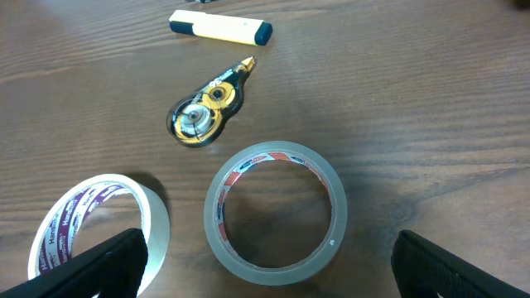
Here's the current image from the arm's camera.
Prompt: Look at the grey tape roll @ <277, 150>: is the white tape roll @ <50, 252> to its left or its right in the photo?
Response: Left.

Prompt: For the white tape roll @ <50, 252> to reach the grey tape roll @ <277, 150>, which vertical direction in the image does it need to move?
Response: Up.

